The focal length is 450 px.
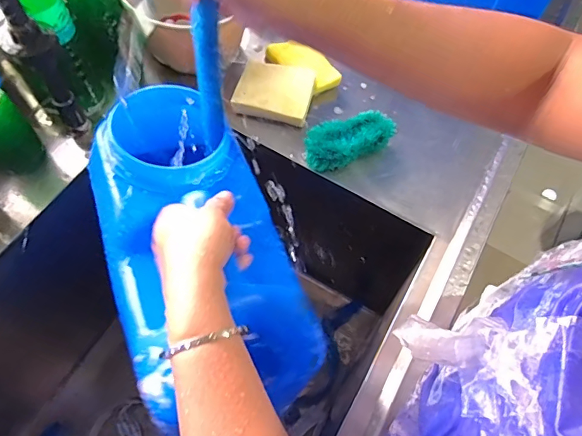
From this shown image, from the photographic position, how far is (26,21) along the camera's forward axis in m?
0.469

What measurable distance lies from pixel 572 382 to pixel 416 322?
0.346 feet

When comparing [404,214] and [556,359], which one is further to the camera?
[404,214]

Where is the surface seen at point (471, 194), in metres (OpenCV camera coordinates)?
(0.245, -0.031, 0.593)

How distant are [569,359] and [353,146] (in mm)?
412

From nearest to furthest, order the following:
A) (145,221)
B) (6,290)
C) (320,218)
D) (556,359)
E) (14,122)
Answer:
1. (556,359)
2. (145,221)
3. (14,122)
4. (320,218)
5. (6,290)

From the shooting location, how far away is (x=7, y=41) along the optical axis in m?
0.479

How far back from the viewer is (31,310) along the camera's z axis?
32.14 inches

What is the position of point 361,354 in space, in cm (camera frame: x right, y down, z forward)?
(13.4, 25.7, 82.7)

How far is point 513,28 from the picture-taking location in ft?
1.078

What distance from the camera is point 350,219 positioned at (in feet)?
2.285

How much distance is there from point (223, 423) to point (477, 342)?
0.159 meters

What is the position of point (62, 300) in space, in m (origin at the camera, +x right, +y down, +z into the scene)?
(-0.411, 0.151, 0.838)

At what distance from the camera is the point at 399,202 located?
0.580 m

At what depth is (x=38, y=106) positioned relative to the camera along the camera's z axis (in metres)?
0.632

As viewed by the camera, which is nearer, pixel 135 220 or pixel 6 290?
pixel 135 220

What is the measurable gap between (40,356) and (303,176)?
1.856 feet

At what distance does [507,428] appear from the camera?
0.222 meters

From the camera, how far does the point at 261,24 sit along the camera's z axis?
0.325m

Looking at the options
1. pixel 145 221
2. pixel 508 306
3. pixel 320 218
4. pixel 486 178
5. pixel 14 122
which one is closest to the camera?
pixel 508 306

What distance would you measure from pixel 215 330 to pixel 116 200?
201 millimetres

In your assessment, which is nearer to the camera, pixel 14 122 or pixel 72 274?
pixel 14 122

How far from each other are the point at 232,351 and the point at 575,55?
12.44 inches
